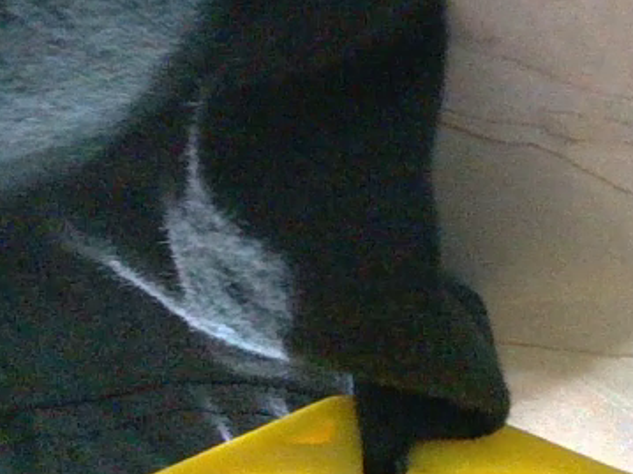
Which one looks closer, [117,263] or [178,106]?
[178,106]

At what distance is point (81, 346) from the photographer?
12.5 cm

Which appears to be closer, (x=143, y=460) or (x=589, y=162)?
(x=589, y=162)

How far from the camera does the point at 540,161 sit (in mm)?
69

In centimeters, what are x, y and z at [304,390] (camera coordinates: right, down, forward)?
(-0.2, 2.4, 11.5)

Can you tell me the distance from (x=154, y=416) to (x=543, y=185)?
89 millimetres

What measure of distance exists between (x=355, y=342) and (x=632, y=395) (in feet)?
0.132

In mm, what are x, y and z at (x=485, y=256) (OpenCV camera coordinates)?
(21, 2, 83)

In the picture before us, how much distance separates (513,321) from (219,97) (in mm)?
48

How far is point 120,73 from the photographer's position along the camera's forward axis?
71 millimetres

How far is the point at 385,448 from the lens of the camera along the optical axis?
7.6cm

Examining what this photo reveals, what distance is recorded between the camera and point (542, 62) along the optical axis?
61 millimetres

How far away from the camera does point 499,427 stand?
79mm

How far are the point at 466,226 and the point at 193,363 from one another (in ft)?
0.194

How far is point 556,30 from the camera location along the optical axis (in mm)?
58

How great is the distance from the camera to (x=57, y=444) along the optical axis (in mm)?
144

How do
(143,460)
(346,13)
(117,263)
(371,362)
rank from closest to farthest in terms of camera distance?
1. (346,13)
2. (371,362)
3. (117,263)
4. (143,460)

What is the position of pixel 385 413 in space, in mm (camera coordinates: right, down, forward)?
(8, 20, 81)

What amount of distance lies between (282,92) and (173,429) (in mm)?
85

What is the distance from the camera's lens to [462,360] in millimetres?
80

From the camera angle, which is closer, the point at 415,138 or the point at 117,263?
the point at 415,138

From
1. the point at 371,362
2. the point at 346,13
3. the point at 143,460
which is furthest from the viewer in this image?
the point at 143,460

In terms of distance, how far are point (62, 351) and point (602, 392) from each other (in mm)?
89
